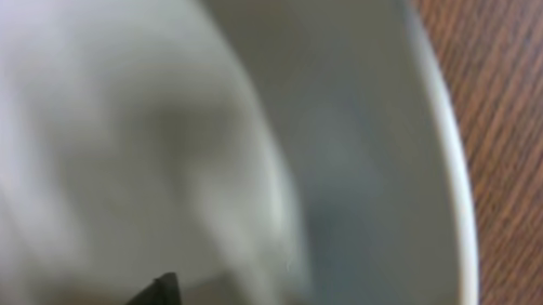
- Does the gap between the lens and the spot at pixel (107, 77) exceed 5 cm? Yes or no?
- yes
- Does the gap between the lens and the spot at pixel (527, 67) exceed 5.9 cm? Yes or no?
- yes
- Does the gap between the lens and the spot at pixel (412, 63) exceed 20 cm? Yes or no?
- no
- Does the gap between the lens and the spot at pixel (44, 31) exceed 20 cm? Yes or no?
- no
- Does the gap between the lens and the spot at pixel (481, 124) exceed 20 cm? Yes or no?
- no
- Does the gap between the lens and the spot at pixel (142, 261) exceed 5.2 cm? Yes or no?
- yes
